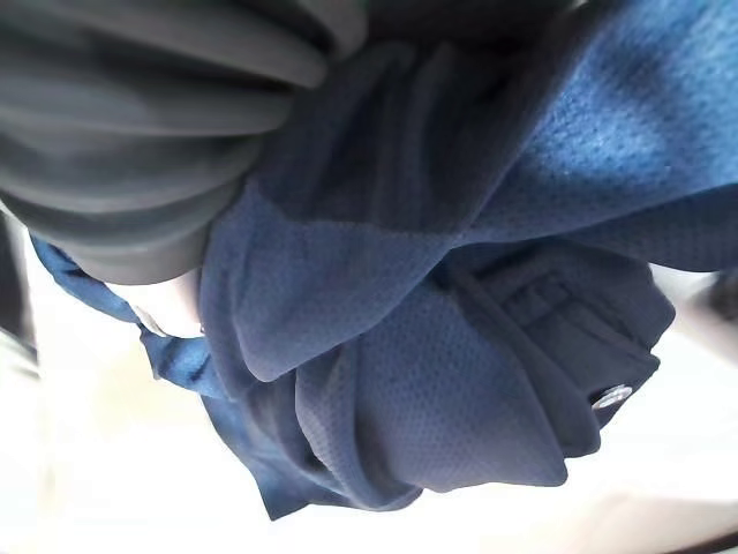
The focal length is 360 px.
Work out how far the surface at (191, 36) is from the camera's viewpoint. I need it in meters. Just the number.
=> 0.06
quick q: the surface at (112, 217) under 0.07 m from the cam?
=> no
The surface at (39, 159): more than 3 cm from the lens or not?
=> yes
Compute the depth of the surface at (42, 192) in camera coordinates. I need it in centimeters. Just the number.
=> 8
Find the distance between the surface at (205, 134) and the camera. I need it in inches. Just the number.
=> 3
